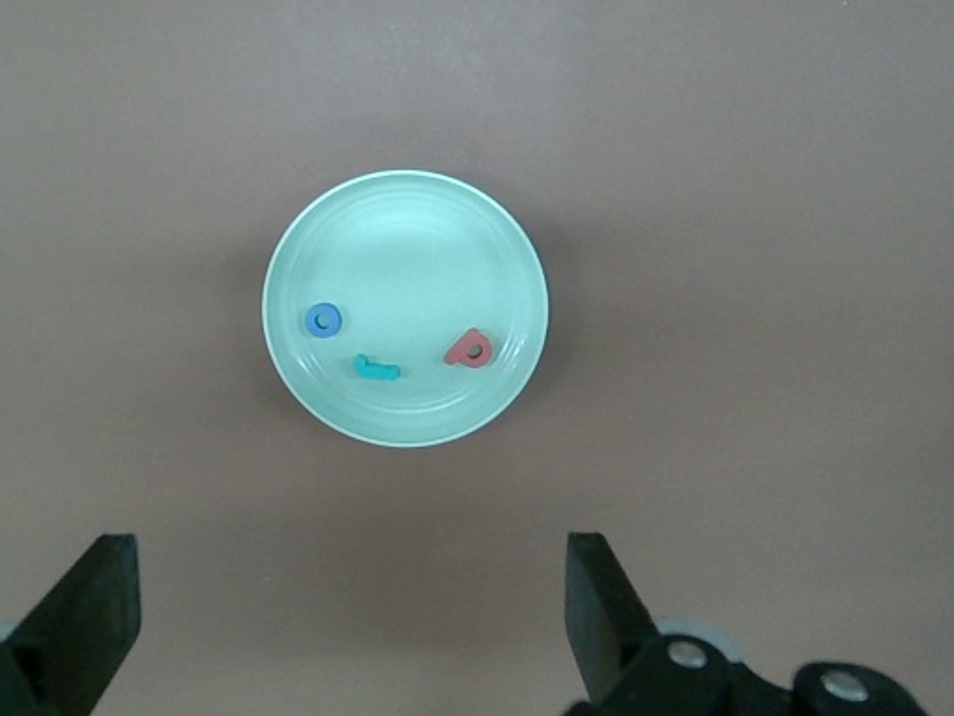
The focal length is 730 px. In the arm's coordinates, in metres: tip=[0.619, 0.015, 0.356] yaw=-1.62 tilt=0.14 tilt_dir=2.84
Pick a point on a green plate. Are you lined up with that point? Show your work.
Green plate: pixel (404, 221)
Spot straight below the gripper: (403, 249)
Gap right in the image ~ 0.001 m
Gap up in the image ~ 0.019 m
Image right, in the arm's axes = (cos(yaw), sin(yaw)) = (cos(-1.62), sin(-1.62)) = (-0.049, -0.999)
Image up, in the arm's axes = (-sin(yaw), cos(yaw)) = (0.999, -0.049)
Move = gap right * image right + gap up * image up = 0.001 * (-0.049, -0.999) + 0.019 * (0.999, -0.049) = (0.019, -0.002) m
New position = tip + move = (0.619, 0.015) + (0.019, -0.002) = (0.638, 0.013) m
Distance to move = sqrt(0.019**2 + (-0.002)**2) = 0.019 m
Lined up (within 0.02 m)? 0.019 < 0.02, so yes
